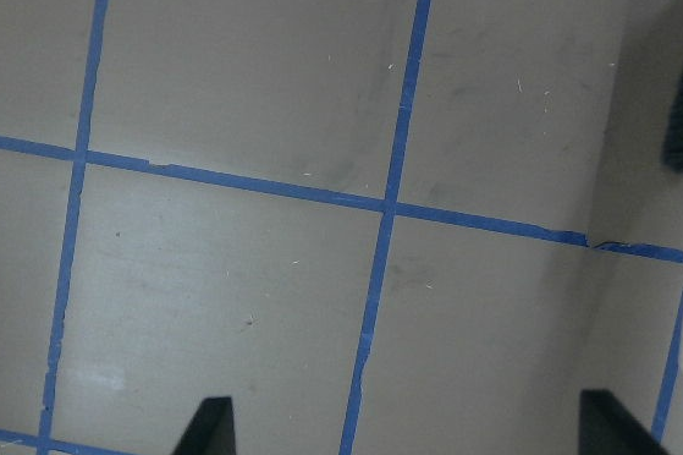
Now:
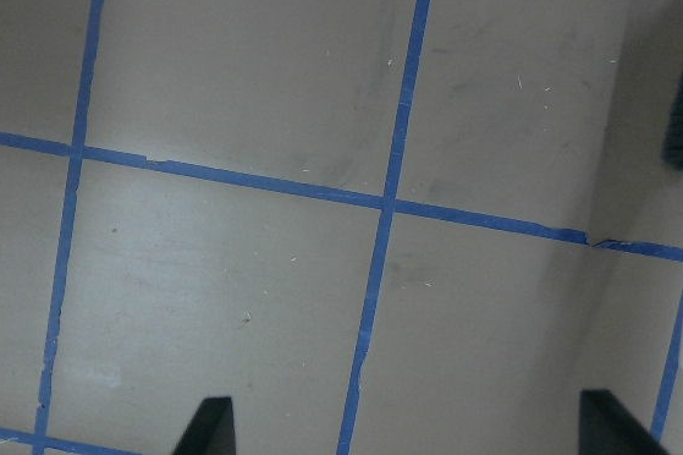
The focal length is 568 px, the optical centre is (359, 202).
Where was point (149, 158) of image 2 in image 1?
[152, 162]
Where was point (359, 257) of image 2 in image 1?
[361, 260]
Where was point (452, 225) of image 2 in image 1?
[453, 228]
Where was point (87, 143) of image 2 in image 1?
[90, 148]
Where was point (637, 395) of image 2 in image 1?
[637, 396]
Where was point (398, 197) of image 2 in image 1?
[399, 200]
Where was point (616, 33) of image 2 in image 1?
[615, 37]
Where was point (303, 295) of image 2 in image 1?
[305, 297]
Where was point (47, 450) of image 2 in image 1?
[50, 453]
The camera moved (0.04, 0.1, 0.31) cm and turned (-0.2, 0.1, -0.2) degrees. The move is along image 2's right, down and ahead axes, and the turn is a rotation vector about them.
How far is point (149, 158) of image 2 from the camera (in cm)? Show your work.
In image 1: (152, 162)
Lens distortion: small
Without the rotation = (152, 162) rotated by (0.2, -0.1, 0.2) degrees = (151, 159)
Disparity in x = 151 - 149 = 2 px, too small to triangulate
Estimated depth ≈ 43.6 cm
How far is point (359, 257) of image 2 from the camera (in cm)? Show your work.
In image 1: (361, 260)
Lens distortion: small
Without the rotation = (361, 260) rotated by (0.2, -0.1, 0.2) degrees = (360, 258)
Disparity in x = 360 - 359 = 1 px, too small to triangulate
Estimated depth ≈ 43.8 cm
